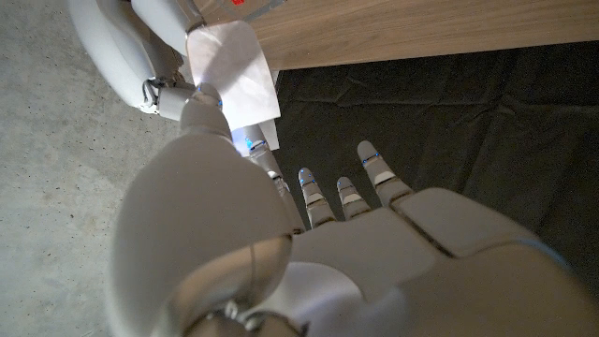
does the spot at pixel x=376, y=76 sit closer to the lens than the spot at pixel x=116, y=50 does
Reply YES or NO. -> NO
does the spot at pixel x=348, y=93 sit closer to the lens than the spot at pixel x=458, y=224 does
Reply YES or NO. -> NO
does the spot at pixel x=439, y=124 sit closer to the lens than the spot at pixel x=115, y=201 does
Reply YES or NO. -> YES
